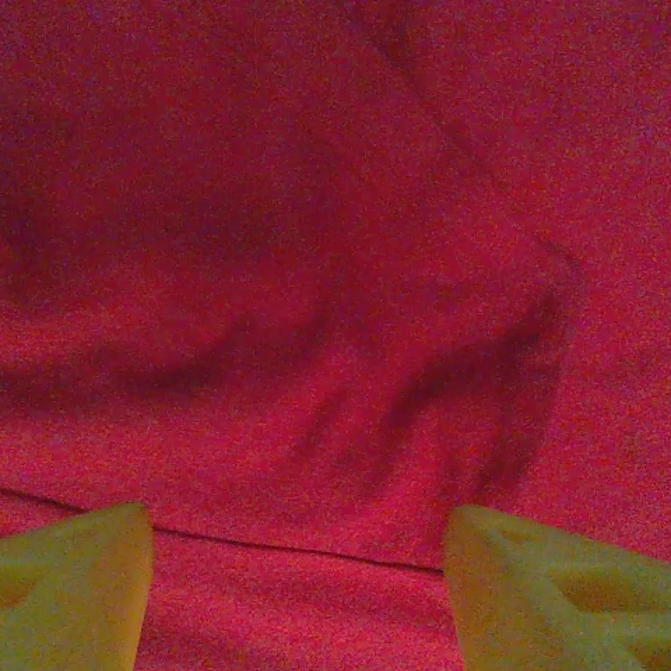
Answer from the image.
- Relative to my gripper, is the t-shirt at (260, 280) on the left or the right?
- The lateral correction needed for the t-shirt at (260, 280) is to the left.
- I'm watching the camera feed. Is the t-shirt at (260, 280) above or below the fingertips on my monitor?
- In the picture, the t-shirt at (260, 280) is above the fingertips.
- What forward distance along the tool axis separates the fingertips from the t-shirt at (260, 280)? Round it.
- Depth-wise, along the approach, the t-shirt at (260, 280) lies in front of the fingers by 7 cm.
